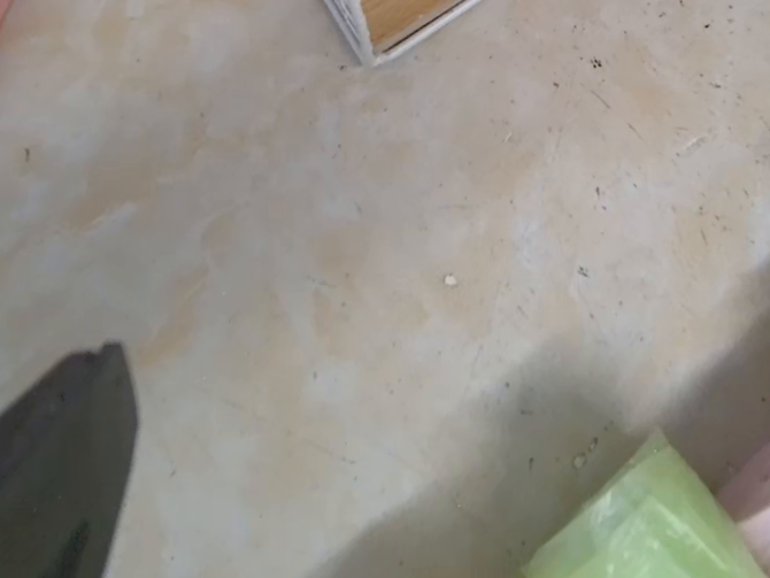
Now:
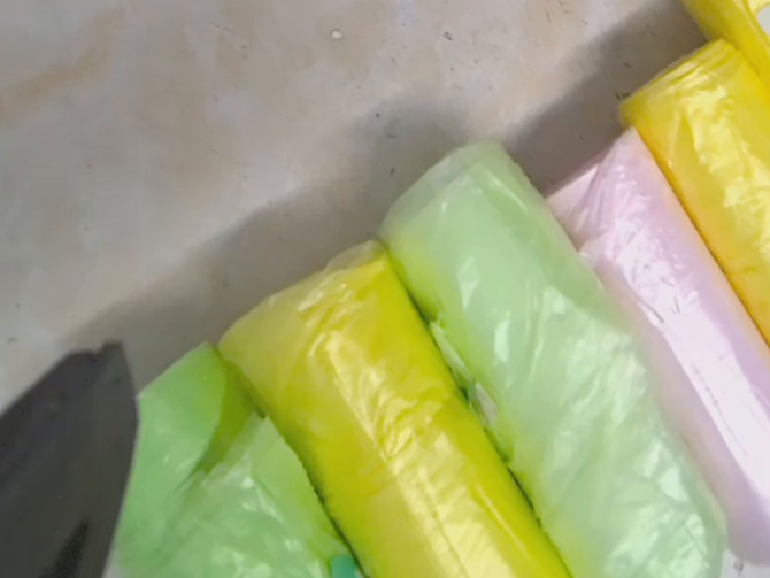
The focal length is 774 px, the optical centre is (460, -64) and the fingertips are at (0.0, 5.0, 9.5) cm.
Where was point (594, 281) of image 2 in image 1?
out of view
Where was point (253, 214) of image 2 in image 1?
[366, 530]
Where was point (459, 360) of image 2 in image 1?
out of view
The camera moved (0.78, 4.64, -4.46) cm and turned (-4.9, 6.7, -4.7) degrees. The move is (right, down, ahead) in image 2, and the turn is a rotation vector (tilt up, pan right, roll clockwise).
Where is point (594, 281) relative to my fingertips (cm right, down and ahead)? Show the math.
Same point in image 1: out of view, so can't triangulate
Depth ≈ 24.4 cm
Right of the camera ≈ 4.2 cm
Down from the camera ≈ 10.1 cm
Offset = (right, down, depth) - fingertips = (4.2, 10.1, 24.4) - (0.0, 5.0, 9.5) = (4.2, 5.1, 14.9) cm
Between the fingers? no
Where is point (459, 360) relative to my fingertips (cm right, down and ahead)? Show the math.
Same point in image 1: out of view, so can't triangulate
Depth ≈ 23.9 cm
Right of the camera ≈ -0.1 cm
Down from the camera ≈ 12.2 cm
Offset = (right, down, depth) - fingertips = (-0.1, 12.2, 23.9) - (0.0, 5.0, 9.5) = (-0.1, 7.2, 14.4) cm
Between the fingers? no
